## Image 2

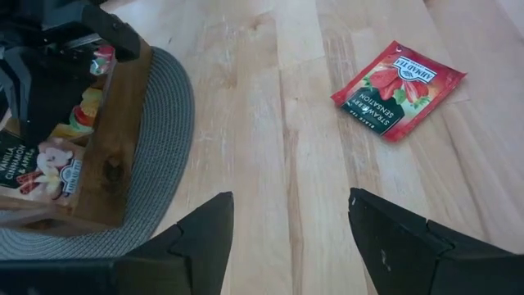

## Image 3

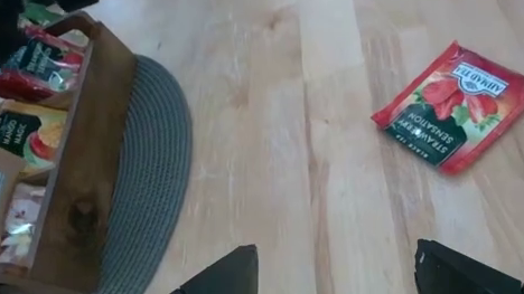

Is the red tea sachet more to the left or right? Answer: Right
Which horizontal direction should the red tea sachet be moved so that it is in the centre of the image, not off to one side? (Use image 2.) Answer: Left
